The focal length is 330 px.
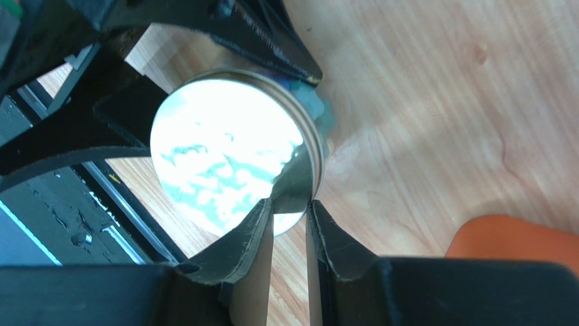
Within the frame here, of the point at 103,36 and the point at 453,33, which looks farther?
the point at 453,33

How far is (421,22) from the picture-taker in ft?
0.529

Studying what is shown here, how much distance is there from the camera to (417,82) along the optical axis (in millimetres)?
173

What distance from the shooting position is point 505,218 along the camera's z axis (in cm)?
18.5

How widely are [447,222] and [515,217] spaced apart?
0.035 m

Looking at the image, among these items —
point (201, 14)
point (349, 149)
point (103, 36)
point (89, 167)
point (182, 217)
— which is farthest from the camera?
point (89, 167)

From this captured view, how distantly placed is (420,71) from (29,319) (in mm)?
179

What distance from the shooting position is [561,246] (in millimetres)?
168

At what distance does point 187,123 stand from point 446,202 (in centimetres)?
15.3

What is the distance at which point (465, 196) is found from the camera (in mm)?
190

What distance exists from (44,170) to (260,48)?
4.26 inches

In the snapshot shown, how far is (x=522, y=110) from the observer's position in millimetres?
163

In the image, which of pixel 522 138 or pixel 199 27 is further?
pixel 522 138

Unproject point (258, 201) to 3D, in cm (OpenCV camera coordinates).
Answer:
(-1.4, 1.8, 15.0)

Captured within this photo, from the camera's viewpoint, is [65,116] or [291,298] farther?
[291,298]

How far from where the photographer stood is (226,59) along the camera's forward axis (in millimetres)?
200

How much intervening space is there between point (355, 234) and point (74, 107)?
0.181m

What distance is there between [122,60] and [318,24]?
113 mm

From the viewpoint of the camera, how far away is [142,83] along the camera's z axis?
7.60 inches

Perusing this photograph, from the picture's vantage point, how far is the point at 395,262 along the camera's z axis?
34 millimetres

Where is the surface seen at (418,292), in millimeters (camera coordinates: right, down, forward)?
(13, 13, 32)

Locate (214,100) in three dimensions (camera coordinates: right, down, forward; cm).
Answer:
(-3.1, -2.6, 13.7)

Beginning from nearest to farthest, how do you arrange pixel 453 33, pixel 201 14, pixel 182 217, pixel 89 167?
pixel 201 14
pixel 453 33
pixel 182 217
pixel 89 167
